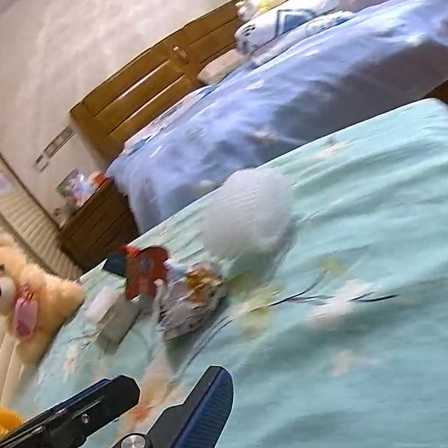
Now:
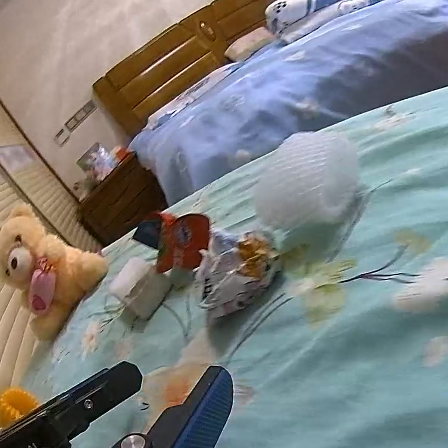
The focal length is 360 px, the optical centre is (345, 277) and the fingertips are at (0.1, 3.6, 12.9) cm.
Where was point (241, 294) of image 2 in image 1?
[190, 318]
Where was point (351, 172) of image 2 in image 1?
[285, 205]
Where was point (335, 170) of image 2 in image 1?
[267, 204]
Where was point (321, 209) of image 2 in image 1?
[256, 241]
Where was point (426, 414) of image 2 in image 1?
[328, 417]
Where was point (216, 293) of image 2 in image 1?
[169, 318]
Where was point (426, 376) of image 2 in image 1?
[330, 384]
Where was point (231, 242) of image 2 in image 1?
[180, 273]
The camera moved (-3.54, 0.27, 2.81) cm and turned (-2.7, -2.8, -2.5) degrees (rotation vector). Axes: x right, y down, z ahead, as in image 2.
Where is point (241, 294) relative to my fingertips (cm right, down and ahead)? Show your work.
Same point in image 1: (190, 318)
Lens distortion: too large to triangulate
Depth: about 22.5 cm
Right of the camera: about -6.7 cm
Down from the camera: about 1.1 cm
From the fingertips = (right, down, depth) - fingertips = (-6.7, 1.1, 22.5) - (0.1, 3.6, 12.9) = (-6.8, -2.5, 9.6) cm
Would the fingertips close on that exact spot? no
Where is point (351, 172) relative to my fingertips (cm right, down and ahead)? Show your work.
Same point in image 1: (285, 205)
Lens distortion: small
With the camera's turn undone = (285, 205) rotated by (2.7, 2.8, 2.5) degrees = (306, 186)
Disparity in x = 306 - 351 = -45 px
Pixels from centre = 306 - 345 = -39 px
Depth = (focal length * move right - pixels from centre * move ahead) / disparity = (360 * (-3.54) - (-39) * 2.81) / (-45) = (-1274.4 - (-109.59)) / (-45) = -1164.81 / (-45) = 25.9 cm
Right of the camera: about 0.5 cm
Down from the camera: about -7.8 cm
From the fingertips = (right, down, depth) - fingertips = (0.5, -7.8, 25.9) - (0.1, 3.6, 12.9) = (0.4, -11.4, 13.0) cm
Would the fingertips close on that exact spot? no
